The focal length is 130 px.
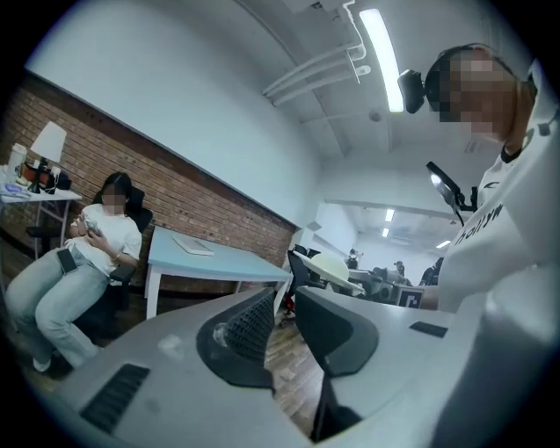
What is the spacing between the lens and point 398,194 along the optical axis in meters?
1.70

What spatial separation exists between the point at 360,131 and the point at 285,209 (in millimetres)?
2002

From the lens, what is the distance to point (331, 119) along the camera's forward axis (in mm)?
1821

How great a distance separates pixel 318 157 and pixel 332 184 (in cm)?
66.6

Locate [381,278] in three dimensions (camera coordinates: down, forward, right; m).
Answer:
(0.123, 0.241, 0.225)

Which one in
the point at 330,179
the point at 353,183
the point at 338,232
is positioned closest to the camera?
the point at 353,183

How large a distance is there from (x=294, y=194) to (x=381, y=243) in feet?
18.46

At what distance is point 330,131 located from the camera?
2001mm

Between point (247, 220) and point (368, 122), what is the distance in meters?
2.53

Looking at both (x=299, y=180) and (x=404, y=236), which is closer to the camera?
(x=299, y=180)

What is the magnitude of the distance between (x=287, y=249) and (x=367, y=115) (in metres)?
2.76

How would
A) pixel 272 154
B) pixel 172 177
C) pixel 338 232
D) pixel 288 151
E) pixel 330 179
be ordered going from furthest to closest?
pixel 338 232 > pixel 330 179 > pixel 288 151 > pixel 272 154 > pixel 172 177

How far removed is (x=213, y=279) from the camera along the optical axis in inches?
59.50

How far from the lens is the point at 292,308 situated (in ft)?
6.31

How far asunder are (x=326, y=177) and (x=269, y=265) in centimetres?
217.7

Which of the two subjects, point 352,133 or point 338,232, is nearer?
point 352,133

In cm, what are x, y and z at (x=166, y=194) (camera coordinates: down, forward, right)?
(-27.8, 102.2, -106.9)

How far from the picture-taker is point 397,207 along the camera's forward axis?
173.1cm

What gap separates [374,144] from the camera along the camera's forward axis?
2010 millimetres

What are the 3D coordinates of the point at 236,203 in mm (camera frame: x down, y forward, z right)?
(-260, 1618, -541)

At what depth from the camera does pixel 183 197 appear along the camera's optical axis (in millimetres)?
1147

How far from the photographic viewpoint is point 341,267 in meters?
0.26

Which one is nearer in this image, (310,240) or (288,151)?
(288,151)
